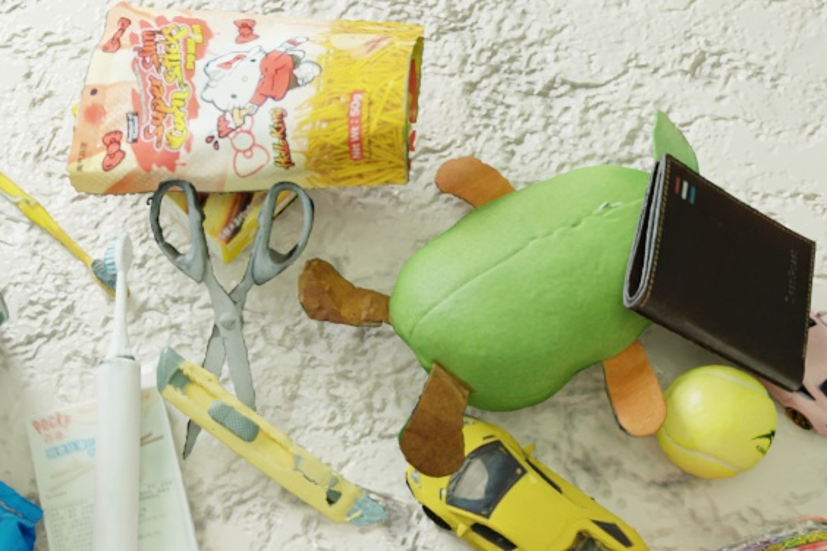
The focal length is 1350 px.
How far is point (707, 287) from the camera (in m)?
0.738
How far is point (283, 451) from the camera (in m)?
0.785
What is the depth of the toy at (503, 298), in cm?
77.9
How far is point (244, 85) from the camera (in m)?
0.771
